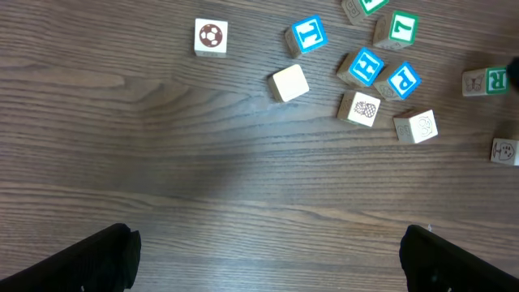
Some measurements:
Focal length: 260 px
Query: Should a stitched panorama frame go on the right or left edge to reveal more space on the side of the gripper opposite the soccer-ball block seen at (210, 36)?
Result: Right
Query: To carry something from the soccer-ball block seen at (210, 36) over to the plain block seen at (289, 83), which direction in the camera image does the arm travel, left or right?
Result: Right
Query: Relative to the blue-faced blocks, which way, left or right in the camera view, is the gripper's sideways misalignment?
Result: Left
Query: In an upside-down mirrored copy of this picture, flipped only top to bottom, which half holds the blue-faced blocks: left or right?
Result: Right
